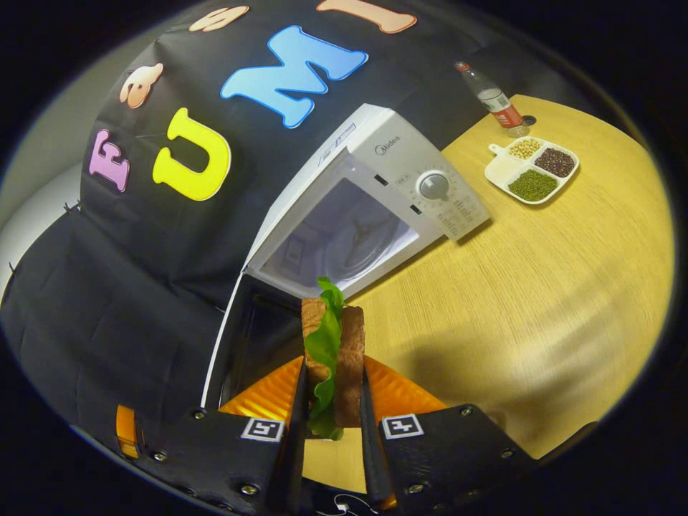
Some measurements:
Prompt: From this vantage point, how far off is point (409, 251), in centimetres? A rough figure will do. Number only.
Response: 39

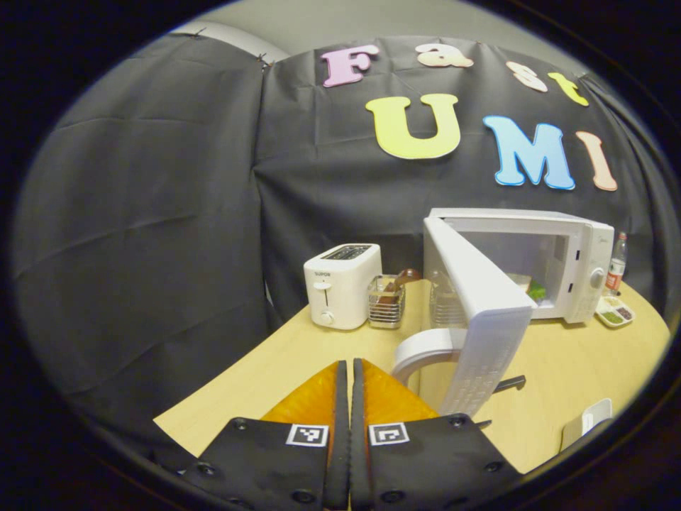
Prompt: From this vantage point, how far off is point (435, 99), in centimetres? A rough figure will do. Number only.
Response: 61

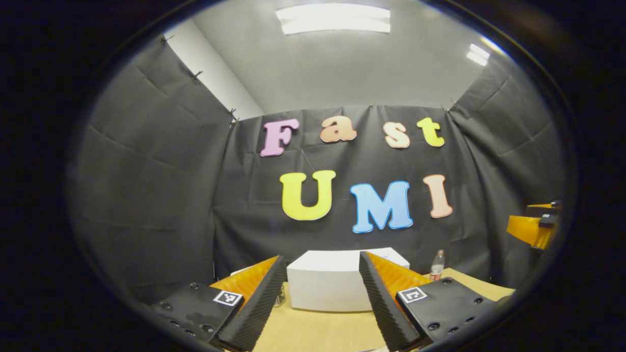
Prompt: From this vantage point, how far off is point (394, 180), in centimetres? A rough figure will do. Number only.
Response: 93

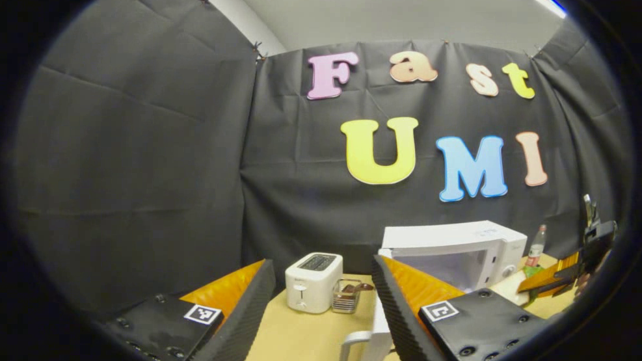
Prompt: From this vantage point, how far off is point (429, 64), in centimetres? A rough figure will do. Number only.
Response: 88

